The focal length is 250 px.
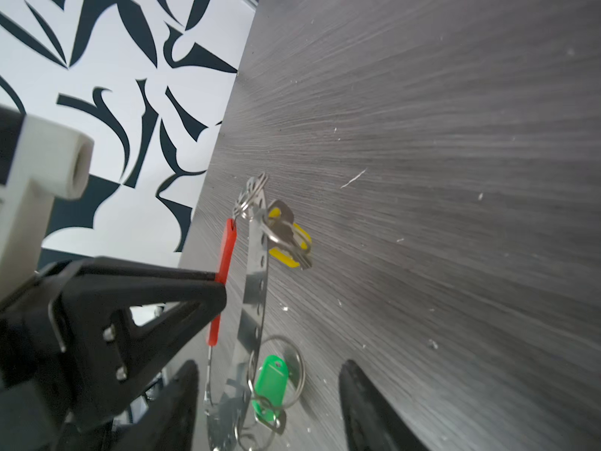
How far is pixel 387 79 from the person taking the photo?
200 millimetres

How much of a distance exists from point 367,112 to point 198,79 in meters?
0.51

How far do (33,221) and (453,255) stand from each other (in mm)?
205

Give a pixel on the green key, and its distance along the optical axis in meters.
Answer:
(269,384), 0.190 meters

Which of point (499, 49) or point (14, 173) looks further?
point (499, 49)

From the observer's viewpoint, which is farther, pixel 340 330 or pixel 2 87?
pixel 2 87

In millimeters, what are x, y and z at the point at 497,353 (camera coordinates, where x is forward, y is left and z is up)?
(114, -80, -49)

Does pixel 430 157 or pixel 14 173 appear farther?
pixel 430 157

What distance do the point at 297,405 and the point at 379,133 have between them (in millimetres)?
195

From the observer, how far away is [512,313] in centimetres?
11.4

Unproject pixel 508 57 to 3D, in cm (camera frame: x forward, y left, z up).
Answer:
(14.2, -10.2, 7.8)

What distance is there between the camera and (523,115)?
0.13m

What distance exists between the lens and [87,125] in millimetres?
457

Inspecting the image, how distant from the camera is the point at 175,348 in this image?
0.445 ft

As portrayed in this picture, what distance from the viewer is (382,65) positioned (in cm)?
20.6

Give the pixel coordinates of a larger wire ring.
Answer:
[299,371]

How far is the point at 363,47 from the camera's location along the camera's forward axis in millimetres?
231

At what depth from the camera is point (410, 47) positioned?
190 millimetres

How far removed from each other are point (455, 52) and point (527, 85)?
0.05 m
